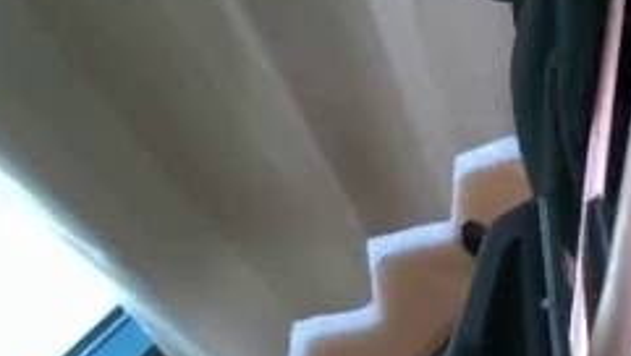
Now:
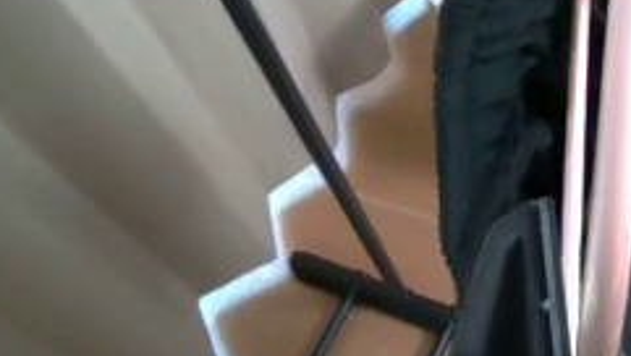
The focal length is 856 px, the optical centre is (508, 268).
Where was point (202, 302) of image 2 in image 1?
[372, 243]
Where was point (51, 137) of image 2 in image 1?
[294, 60]
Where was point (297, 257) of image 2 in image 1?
[469, 226]
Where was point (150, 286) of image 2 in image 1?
[331, 217]
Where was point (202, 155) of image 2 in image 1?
[419, 110]
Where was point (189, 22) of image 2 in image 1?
out of view
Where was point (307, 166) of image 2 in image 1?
[503, 140]
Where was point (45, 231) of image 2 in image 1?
[268, 147]
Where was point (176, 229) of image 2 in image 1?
[373, 171]
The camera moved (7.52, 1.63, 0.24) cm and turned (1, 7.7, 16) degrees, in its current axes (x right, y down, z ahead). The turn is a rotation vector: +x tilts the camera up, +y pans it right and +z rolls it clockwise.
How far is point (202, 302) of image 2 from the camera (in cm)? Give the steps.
In image 1: (372, 243)
Lens distortion: small
With the camera's turn undone = (372, 243) rotated by (-1, -7.7, -16) degrees = (253, 313)
Parallax in x = 253 − 202 = 51 px
Pixels from centre = 253 − 508 = -255 px
Depth = (focal length × move right − pixels from centre × move ahead) / parallax = (856 × 7.52 − (-255) × 0.24) / 51 = (6437.12 − (-61.2)) / 51 = 6498.32 / 51 = 127.4 cm
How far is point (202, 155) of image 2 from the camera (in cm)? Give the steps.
In image 1: (419, 110)
Lens distortion: small
With the camera's turn undone = (419, 110) rotated by (-1, -7.7, -16) degrees = (263, 169)
Parallax in x = 263 − 202 = 61 px
Pixels from centre = 263 − 508 = -245 px
Depth = (focal length × move right − pixels from centre × move ahead) / parallax = (856 × 7.52 − (-245) × 0.24) / 61 = (6437.12 − (-58.8)) / 61 = 6495.92 / 61 = 106.5 cm
